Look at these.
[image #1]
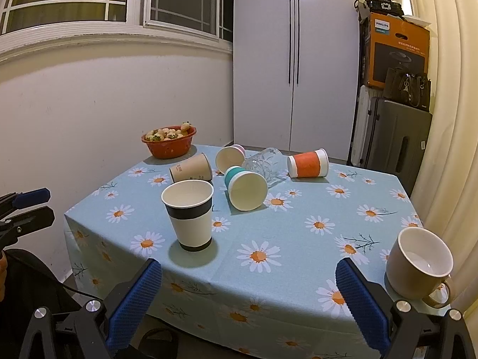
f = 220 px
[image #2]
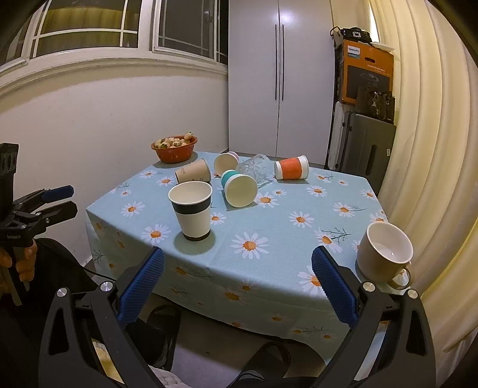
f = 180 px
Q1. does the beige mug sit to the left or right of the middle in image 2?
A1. Right.

